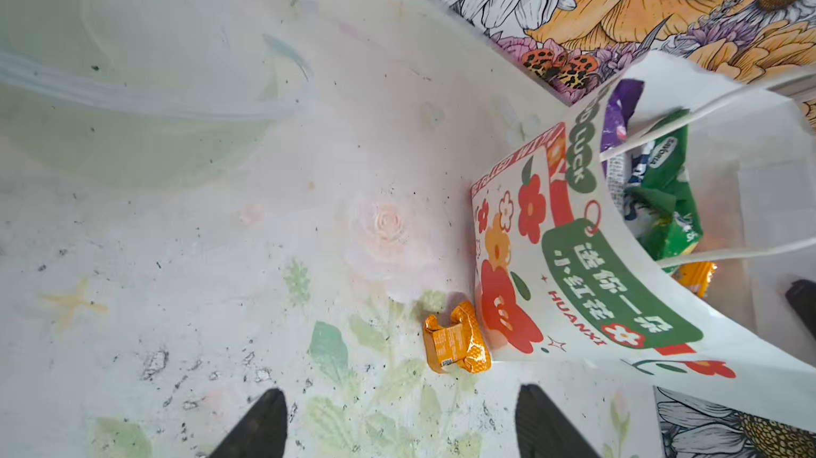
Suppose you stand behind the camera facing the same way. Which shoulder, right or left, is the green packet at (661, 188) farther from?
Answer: left
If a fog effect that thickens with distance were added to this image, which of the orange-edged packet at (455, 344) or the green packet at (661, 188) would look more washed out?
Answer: the orange-edged packet
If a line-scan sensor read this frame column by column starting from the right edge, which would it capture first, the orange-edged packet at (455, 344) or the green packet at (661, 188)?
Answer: the green packet
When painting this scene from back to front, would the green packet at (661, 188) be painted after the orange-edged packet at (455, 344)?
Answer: yes
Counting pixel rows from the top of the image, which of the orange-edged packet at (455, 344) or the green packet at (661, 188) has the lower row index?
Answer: the green packet
